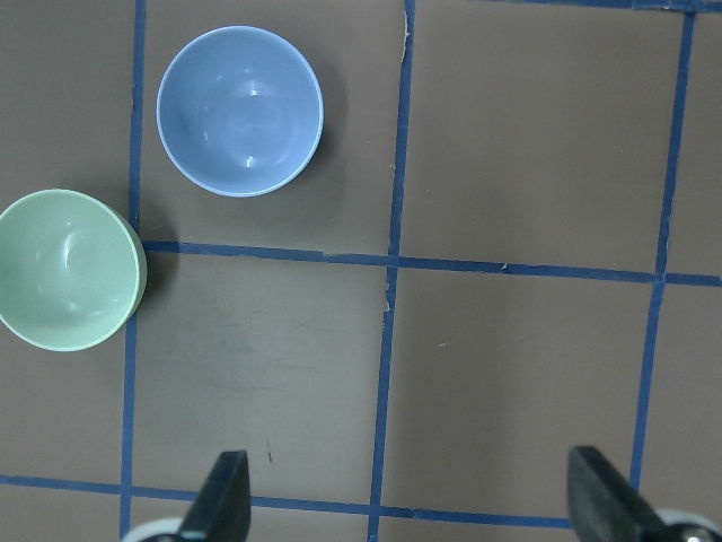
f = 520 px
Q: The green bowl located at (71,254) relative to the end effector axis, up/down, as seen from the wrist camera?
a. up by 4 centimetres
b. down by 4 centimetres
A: a
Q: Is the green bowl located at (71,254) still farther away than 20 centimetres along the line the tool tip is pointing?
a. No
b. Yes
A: b
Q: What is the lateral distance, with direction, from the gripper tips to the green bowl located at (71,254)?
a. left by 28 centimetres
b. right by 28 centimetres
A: a
